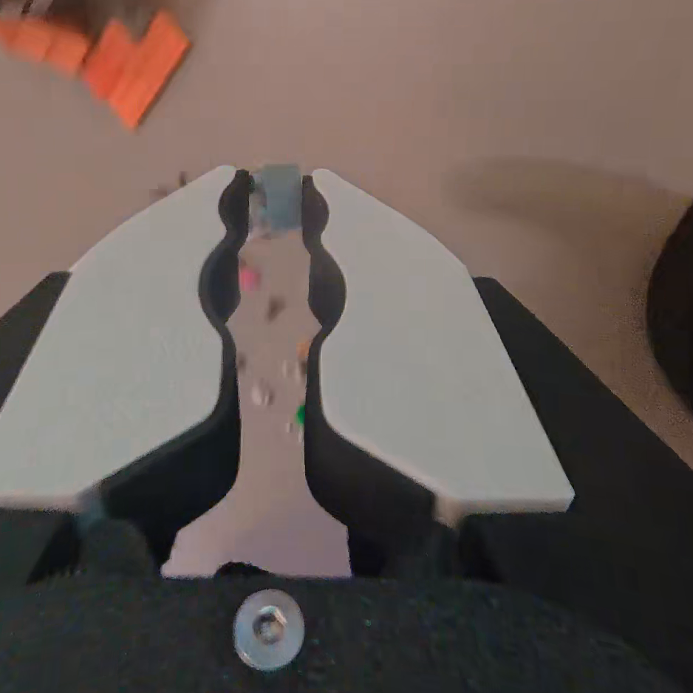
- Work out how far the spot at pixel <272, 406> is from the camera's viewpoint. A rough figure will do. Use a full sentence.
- The range from the camera to the spot at pixel <272, 406> is 11 in.
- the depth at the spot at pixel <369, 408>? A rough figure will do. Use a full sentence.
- The camera depth at the spot at pixel <369, 408> is 3 in.
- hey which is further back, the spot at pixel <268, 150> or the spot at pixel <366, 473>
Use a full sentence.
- Between the spot at pixel <268, 150> and the spot at pixel <366, 473>, the object deeper in the scene is the spot at pixel <268, 150>.
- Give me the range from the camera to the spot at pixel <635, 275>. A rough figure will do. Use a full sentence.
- The spot at pixel <635, 275> lies at roughly 7 in from the camera.
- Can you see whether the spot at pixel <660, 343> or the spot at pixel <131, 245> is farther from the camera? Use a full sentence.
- Of the two, the spot at pixel <660, 343> and the spot at pixel <131, 245>, the farther is the spot at pixel <660, 343>.
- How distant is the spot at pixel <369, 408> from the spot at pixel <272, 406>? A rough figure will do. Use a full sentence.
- The 3D distance between the spot at pixel <272, 406> and the spot at pixel <369, 408> comes to 8 in.
